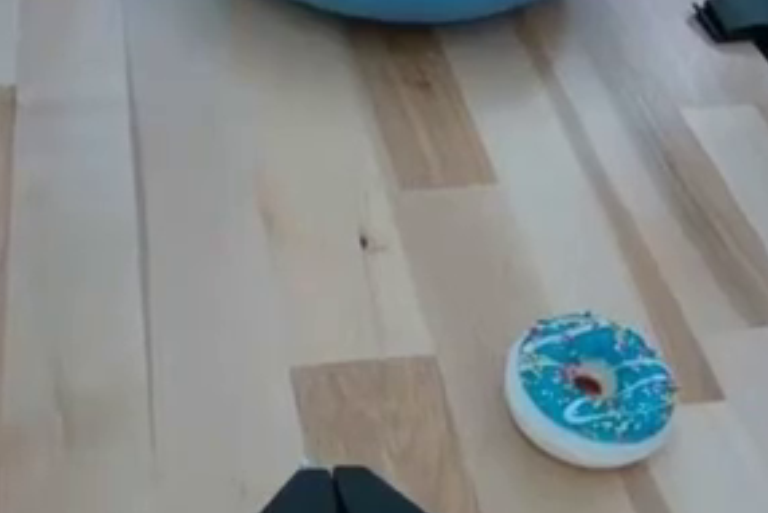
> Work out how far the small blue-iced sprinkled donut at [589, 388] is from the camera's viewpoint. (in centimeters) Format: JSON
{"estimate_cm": 25.2}
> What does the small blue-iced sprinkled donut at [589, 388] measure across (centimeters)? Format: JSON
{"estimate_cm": 4.8}
